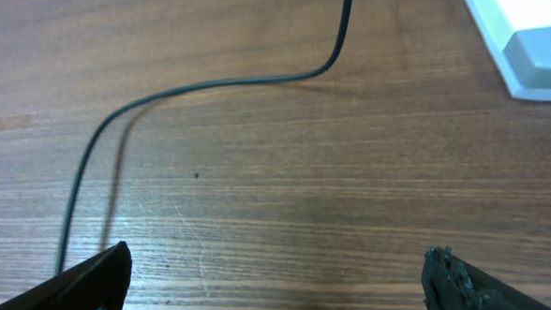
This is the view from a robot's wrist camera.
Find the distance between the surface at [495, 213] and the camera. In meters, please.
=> 0.140
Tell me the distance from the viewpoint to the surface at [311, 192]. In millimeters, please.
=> 164
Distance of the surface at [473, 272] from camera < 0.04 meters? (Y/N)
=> N
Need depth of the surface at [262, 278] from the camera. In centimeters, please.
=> 14.6
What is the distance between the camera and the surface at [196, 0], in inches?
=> 11.6
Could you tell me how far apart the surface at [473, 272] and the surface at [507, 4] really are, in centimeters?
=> 17.7
